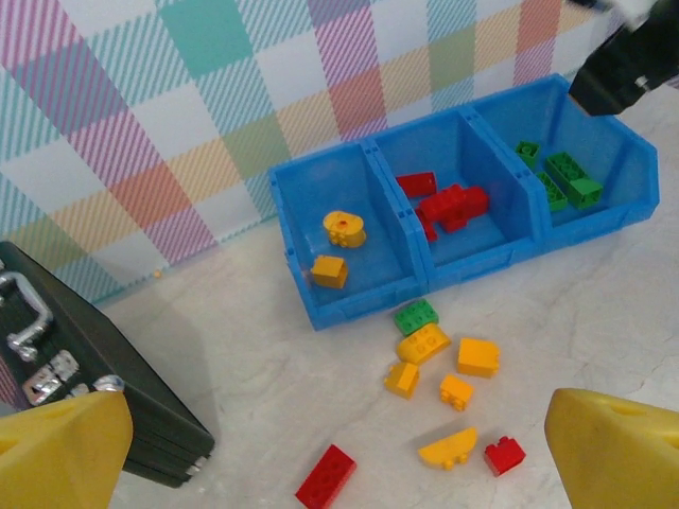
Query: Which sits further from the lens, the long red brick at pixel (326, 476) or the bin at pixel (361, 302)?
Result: the bin
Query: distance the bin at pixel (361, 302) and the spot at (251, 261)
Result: approx. 23.6 cm
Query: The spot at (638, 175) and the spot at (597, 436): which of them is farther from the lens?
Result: the spot at (638, 175)
